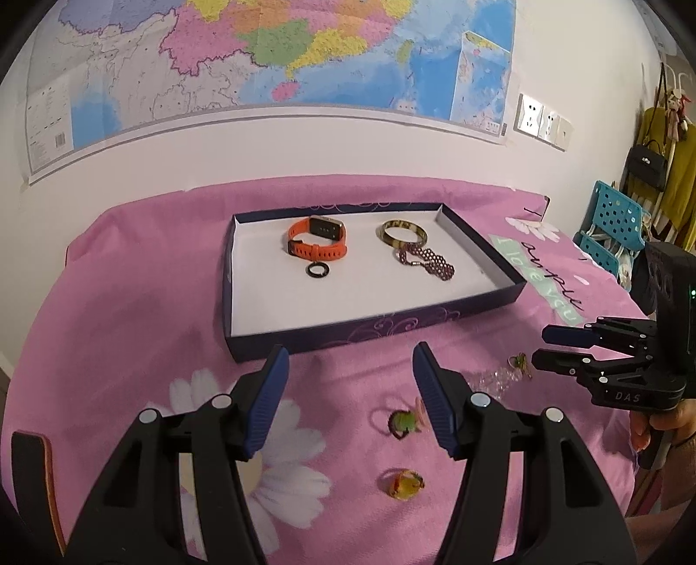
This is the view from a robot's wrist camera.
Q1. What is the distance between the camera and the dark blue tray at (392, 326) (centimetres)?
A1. 21.3 centimetres, roughly.

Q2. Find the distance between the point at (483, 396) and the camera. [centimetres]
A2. 7.5 centimetres or so.

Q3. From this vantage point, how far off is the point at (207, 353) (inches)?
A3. The depth is 7.4 inches.

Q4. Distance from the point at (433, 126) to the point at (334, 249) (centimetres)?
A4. approx 30.3 centimetres

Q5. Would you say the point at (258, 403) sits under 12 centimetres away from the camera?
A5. yes

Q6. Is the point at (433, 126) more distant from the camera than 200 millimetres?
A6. yes

